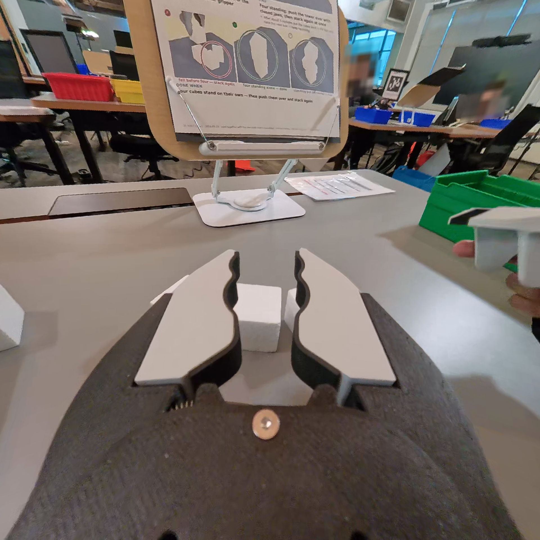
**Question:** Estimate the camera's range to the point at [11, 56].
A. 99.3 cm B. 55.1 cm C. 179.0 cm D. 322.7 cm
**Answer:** C

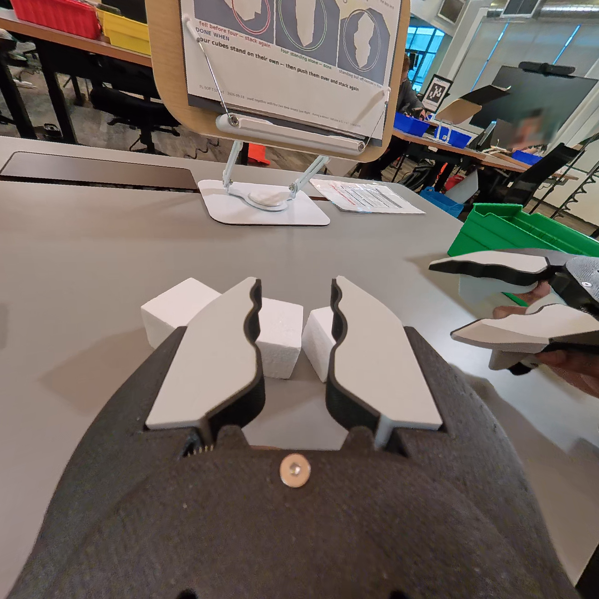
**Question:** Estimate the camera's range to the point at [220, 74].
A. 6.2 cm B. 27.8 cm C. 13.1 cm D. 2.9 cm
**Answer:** B

